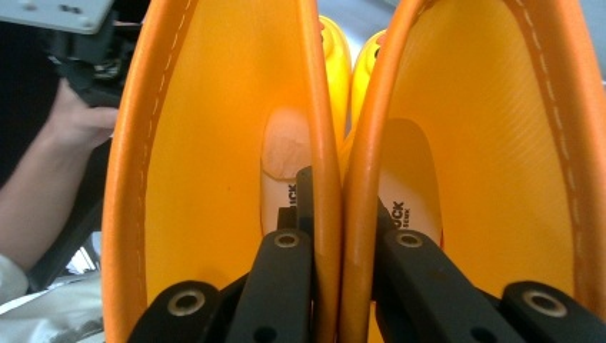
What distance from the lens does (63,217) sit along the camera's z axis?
15.94 inches

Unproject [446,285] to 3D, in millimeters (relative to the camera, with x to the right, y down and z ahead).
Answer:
(27, 21, 57)

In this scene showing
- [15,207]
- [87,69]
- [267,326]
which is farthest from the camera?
[15,207]

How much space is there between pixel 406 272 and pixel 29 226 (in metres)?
0.489

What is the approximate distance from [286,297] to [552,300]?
49 millimetres

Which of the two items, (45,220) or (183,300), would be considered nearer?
(183,300)

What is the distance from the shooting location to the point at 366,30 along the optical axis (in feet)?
1.050

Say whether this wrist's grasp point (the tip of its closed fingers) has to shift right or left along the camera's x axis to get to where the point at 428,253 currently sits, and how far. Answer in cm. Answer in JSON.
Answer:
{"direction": "right", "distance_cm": 1.8}

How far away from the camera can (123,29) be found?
0.922 ft

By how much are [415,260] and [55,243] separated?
1.694 ft

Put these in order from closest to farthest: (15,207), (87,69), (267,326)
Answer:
(267,326) → (87,69) → (15,207)

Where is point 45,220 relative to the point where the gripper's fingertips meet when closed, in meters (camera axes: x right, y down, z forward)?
(-0.336, 0.057, 0.279)

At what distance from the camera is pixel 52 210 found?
1.268ft

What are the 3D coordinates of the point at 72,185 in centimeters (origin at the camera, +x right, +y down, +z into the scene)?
(-28.2, 1.7, 37.7)

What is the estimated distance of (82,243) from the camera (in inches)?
17.61

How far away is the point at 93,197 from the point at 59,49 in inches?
9.70

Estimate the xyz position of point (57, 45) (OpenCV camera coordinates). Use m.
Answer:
(-0.186, -0.096, 0.235)

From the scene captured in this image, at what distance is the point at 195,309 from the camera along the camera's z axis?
5.6 cm

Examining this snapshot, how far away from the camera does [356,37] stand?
322 millimetres

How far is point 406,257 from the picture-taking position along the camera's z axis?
0.066 metres

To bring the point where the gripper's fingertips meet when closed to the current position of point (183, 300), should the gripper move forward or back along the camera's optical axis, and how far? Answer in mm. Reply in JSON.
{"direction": "back", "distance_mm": 54}

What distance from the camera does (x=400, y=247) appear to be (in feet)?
0.229

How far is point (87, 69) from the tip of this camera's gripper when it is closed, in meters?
0.258

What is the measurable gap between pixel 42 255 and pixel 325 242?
1.671 ft

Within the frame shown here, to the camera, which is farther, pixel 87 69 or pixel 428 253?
pixel 87 69

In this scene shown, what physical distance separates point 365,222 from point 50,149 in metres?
0.389
